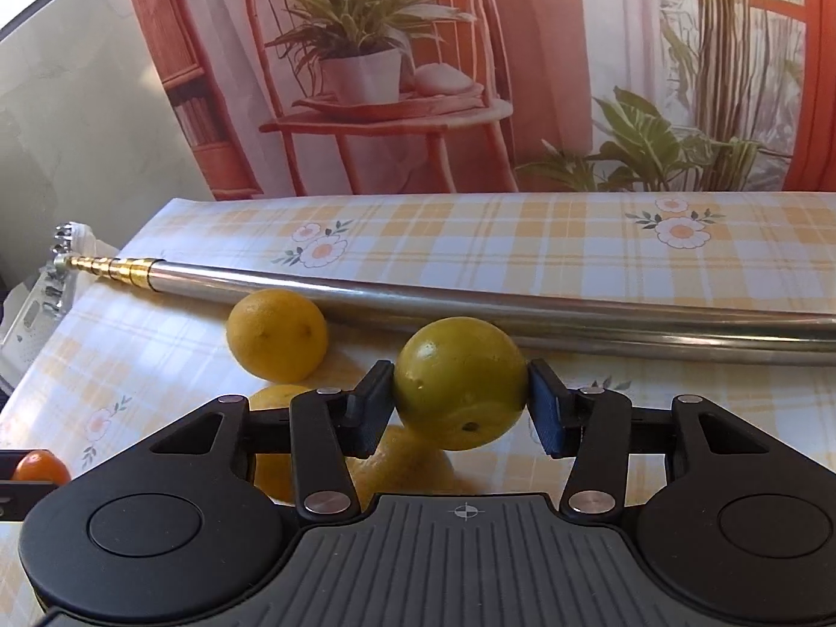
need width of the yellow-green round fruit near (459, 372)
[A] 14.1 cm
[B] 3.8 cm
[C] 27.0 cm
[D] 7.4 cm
B
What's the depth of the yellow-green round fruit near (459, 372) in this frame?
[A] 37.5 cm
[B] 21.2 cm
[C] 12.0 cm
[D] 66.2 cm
C
